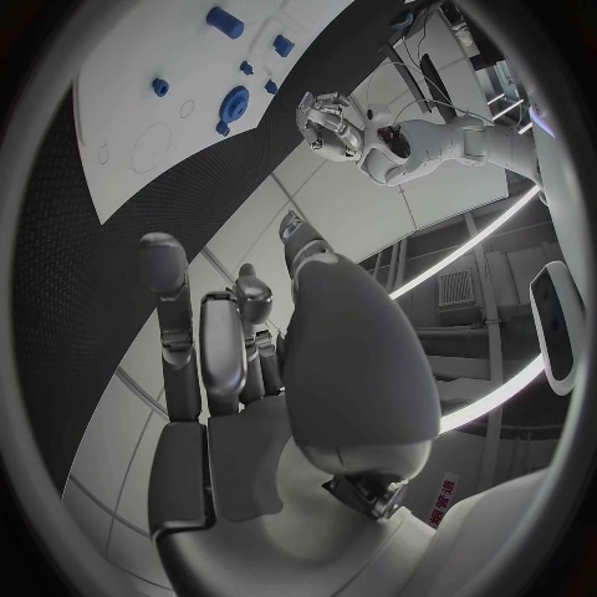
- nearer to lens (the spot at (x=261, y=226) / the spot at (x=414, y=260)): spot at (x=261, y=226)
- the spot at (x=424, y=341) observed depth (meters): 2.24
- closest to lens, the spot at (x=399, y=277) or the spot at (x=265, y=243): spot at (x=265, y=243)
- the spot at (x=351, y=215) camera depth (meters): 1.62
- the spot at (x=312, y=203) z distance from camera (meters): 1.71
